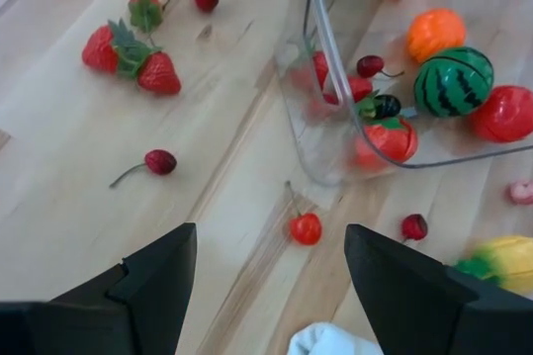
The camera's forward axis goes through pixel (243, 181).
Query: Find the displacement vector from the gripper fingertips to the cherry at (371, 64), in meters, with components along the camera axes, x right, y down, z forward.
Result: [0.109, -0.127, 0.186]
